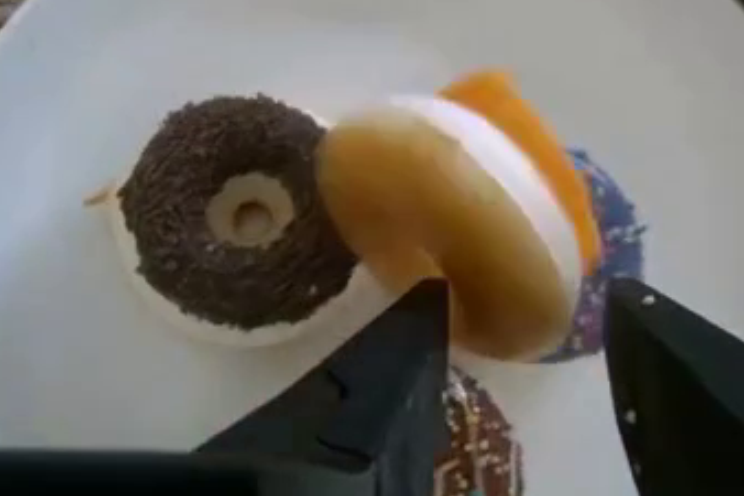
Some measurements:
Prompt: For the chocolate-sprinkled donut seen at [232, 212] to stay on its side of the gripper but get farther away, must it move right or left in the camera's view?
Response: Left

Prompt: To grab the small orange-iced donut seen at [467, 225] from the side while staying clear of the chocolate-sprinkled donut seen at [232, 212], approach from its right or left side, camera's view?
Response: Right

